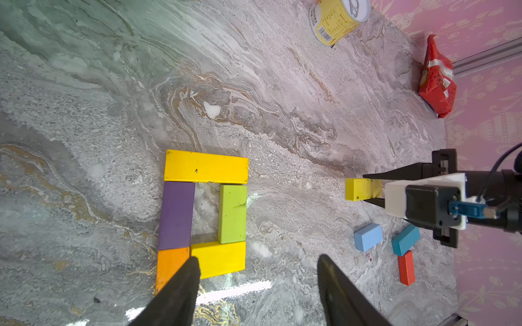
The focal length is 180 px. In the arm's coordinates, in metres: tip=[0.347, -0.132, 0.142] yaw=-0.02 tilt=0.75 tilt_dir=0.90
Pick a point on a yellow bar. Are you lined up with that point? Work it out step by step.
Yellow bar: at (206, 167)
Where the gripper would land if lowered straight down: (202, 219)
Gap right in the image ≈ -0.001 m
Gap up in the image ≈ 0.054 m
Image right, in the arm's axes = (cos(yaw), sin(yaw)) = (cos(-0.02), sin(-0.02)) = (1.000, -0.020)
Image up, in the arm's axes = (-sin(yaw), cos(yaw)) = (0.020, 1.000)
Move = gap right * image right + gap up * image up = -0.001 * (1.000, -0.020) + 0.054 * (0.020, 1.000) = (0.000, 0.054) m
Target = tip + move = (0.347, -0.132) + (0.000, 0.054) = (0.347, -0.078) m
Distance to move = sqrt(0.000^2 + 0.054^2) = 0.054 m
Lined up (within 0.02 m)? 0.054 >= 0.02, so no
